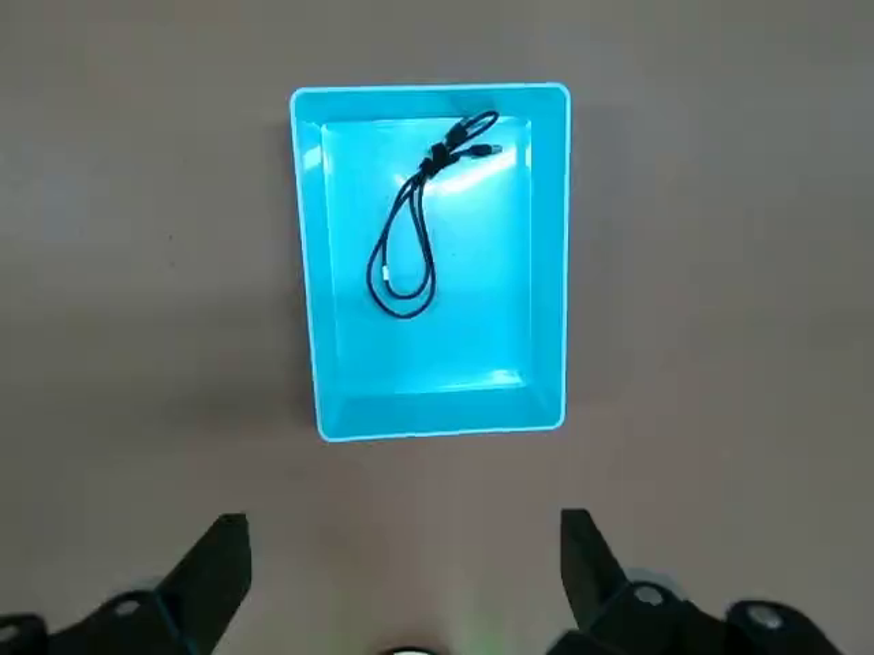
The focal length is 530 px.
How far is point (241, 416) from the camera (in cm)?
60.2
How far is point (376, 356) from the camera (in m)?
0.595
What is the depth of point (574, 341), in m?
0.605
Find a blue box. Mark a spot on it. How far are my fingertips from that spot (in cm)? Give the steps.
Where the fingertips would meet: at (409, 514), depth ≈ 15.6 cm
Blue box: at (478, 365), depth ≈ 60.4 cm
Forward = object depth - fingertip depth = 60.4 - 15.6 = 44.8 cm
Right of the fingertips ≈ 5.4 cm
Down from the fingertips ≈ -1.5 cm
Distance = √(forward² + right² + down²) = √(44.8² + 5.4² + (-1.5)²) = 45.1 cm
